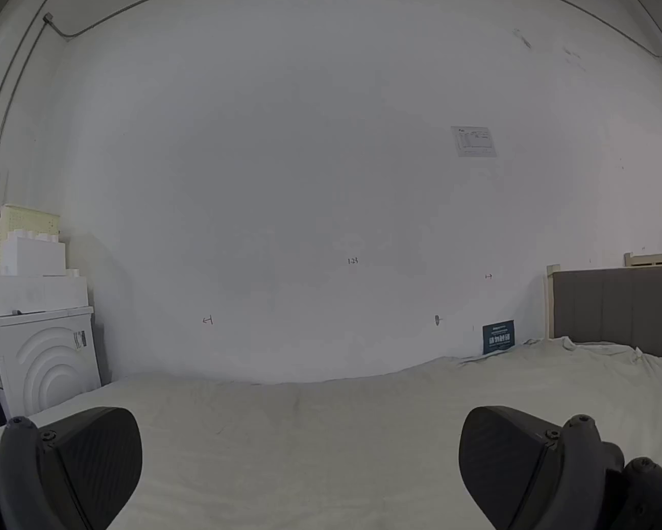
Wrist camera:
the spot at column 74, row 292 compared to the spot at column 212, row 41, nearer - The spot at column 74, row 292.
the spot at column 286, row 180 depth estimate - 1.21 m.
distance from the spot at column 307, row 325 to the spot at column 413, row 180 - 0.78 m.
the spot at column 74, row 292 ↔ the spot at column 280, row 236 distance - 1.04 m.
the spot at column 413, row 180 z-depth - 1.22 m.
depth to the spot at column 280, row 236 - 1.20 m.
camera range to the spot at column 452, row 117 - 1.24 m.
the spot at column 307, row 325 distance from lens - 1.18 m.
